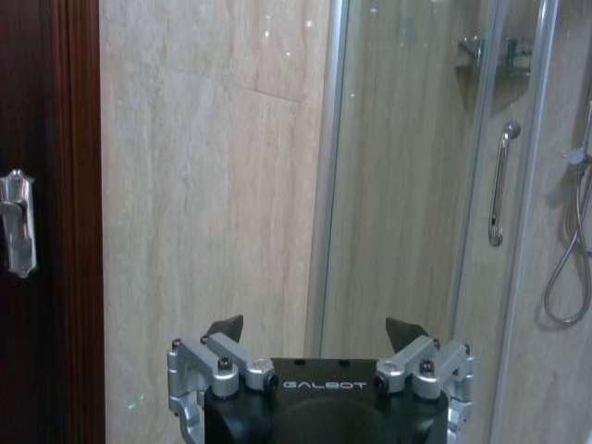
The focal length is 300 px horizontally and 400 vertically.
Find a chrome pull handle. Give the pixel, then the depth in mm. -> (499, 184), 513 millimetres
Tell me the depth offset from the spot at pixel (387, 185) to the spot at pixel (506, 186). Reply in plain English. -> Around -170 millimetres, I think.
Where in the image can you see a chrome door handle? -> (16, 223)
